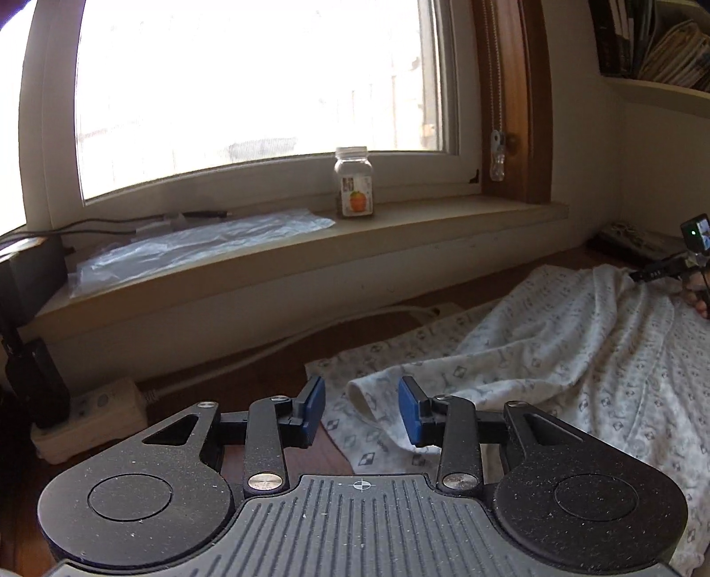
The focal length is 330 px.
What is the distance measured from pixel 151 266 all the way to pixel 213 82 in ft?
0.862

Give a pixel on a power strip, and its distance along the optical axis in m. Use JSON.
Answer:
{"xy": [89, 417], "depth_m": 0.193}

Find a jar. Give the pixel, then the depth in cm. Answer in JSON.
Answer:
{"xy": [354, 182], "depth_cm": 36.1}

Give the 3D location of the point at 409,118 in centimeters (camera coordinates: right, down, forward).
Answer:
(7.8, -30.8, 48.8)

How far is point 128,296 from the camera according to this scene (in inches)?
8.77

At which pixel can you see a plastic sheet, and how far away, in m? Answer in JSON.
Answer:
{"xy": [200, 244], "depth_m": 0.284}

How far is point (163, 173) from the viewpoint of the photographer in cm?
33.5

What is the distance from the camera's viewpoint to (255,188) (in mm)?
379

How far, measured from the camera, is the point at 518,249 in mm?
537

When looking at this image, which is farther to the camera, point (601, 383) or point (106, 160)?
point (106, 160)

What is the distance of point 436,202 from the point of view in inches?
19.28

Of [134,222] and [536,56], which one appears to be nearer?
[134,222]

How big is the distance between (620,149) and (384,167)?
2.747 feet

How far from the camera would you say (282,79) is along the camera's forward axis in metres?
0.368

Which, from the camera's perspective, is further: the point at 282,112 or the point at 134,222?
the point at 282,112

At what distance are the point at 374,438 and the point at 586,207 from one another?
0.756 metres

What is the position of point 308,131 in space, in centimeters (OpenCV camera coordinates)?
(-7.5, -24.0, 41.6)

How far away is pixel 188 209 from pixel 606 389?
486 millimetres

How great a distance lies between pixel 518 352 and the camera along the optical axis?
28.7cm

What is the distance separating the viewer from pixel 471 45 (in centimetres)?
44.7
